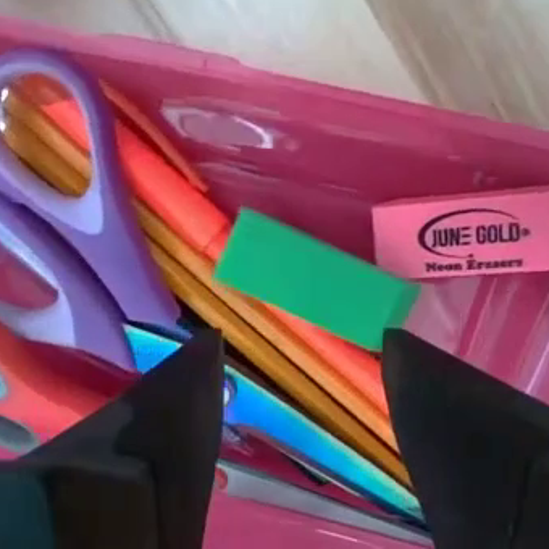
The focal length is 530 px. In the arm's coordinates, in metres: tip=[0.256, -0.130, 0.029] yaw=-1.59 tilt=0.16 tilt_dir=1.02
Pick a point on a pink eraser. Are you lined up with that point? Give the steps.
Pink eraser: pixel (509, 231)
Spot straight below the gripper: (310, 320)
Offset right in the picture ~ 0.047 m
Offset up in the picture ~ 0.022 m
Picture right, in the arm's axes = (cos(yaw), sin(yaw)) = (cos(-1.59), sin(-1.59)) = (-0.019, -1.000)
Picture up, in the arm's axes = (-sin(yaw), cos(yaw)) = (1.000, -0.019)
Move = offset right * picture right + offset up * picture up = 0.047 * (-0.019, -1.000) + 0.022 * (1.000, -0.019) = (0.021, -0.047) m
Target = tip + move = (0.256, -0.130) + (0.021, -0.047) = (0.277, -0.177) m
Length of the move = sqrt(0.021**2 + (-0.047)**2) = 0.051 m
Lined up (within 0.02 m)? 0.051 >= 0.02, so no
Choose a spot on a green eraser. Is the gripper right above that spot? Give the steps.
Green eraser: pixel (280, 265)
Spot straight below the gripper: (310, 320)
Offset right in the picture ~ -0.007 m
Offset up in the picture ~ 0.014 m
Picture right, in the arm's axes = (cos(yaw), sin(yaw)) = (cos(-1.59), sin(-1.59)) = (-0.019, -1.000)
Picture up, in the arm's axes = (-sin(yaw), cos(yaw)) = (1.000, -0.019)
Move = offset right * picture right + offset up * picture up = -0.007 * (-0.019, -1.000) + 0.014 * (1.000, -0.019) = (0.014, 0.007) m
Target = tip + move = (0.256, -0.130) + (0.014, 0.007) = (0.270, -0.123) m
Length of the move = sqrt(0.014**2 + 0.007**2) = 0.016 m
Lined up (within 0.02 m)? 0.016 < 0.02, so yes
